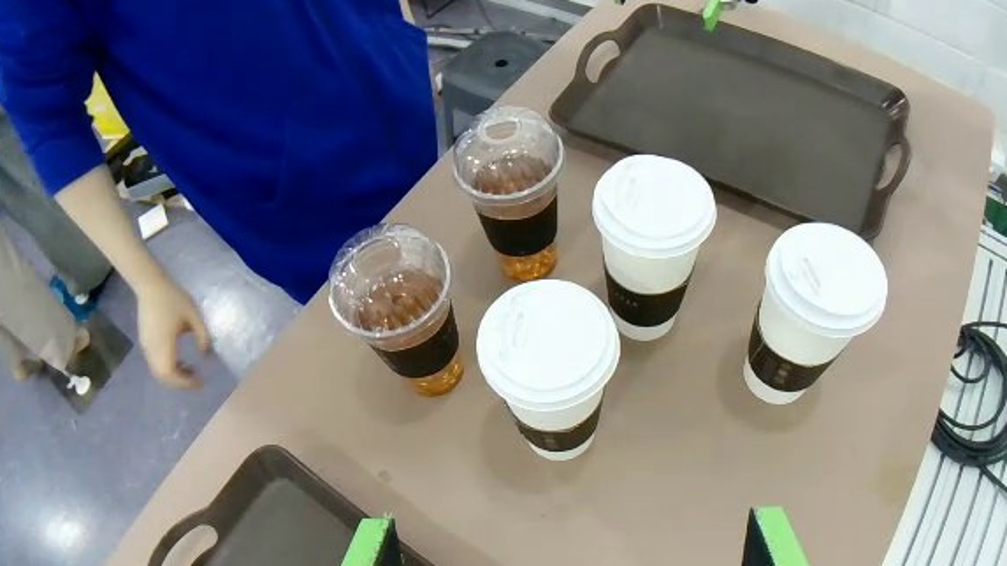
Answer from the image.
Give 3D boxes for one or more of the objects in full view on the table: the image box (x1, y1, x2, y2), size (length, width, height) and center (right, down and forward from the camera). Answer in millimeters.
white paper coffee cup: [476, 279, 620, 461]; [86, 80, 170]; [37, 80, 462] mm
white paper coffee cup: [743, 223, 887, 404]; [85, 78, 169]; [232, 36, 461] mm
clear plastic cup: [329, 223, 464, 395]; [88, 70, 168]; [-73, 37, 510] mm

